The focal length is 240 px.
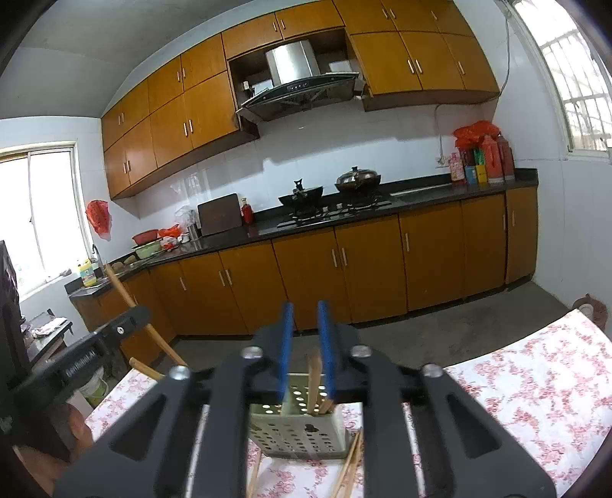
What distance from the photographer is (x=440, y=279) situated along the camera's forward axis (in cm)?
131.2

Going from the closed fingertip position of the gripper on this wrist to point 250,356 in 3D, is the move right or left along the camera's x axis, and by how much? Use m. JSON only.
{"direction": "left", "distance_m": 0.020}

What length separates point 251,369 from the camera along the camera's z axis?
6.9cm

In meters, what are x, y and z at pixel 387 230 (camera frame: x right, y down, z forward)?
(0.468, -0.111, 1.276)

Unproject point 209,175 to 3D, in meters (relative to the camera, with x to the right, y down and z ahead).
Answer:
(-0.861, -0.672, 1.919)

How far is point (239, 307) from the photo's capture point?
5.155 ft

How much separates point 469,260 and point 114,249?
2990mm

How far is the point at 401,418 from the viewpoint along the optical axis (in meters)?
0.047

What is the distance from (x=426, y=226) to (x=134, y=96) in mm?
2644

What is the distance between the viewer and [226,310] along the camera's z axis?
1598 mm

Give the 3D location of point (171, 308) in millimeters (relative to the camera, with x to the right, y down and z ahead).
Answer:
(-1111, 484, 1695)

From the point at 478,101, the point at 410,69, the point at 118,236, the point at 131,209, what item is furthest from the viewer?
the point at 131,209

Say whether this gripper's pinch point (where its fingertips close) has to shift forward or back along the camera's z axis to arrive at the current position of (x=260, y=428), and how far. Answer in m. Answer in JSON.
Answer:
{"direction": "forward", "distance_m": 0.089}

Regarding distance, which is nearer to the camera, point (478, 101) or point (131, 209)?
point (478, 101)

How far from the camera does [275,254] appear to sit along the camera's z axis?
1.415m

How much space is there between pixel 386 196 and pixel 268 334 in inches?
66.30

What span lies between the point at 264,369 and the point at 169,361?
199.5cm

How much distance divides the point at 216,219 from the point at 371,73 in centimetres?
169.1

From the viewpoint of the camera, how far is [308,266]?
1406 mm

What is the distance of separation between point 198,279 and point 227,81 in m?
1.449

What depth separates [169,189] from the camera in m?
2.017

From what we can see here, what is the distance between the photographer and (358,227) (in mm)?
1297

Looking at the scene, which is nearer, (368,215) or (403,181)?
(368,215)

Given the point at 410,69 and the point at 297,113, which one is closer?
the point at 410,69

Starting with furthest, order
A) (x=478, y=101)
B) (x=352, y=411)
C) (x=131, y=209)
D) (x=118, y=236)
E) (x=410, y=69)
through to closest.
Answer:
(x=131, y=209) → (x=118, y=236) → (x=478, y=101) → (x=410, y=69) → (x=352, y=411)

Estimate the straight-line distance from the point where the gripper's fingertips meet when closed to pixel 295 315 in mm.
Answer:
1454

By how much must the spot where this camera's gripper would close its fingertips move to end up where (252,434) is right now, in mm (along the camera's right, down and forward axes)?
(-69, 201, 100)
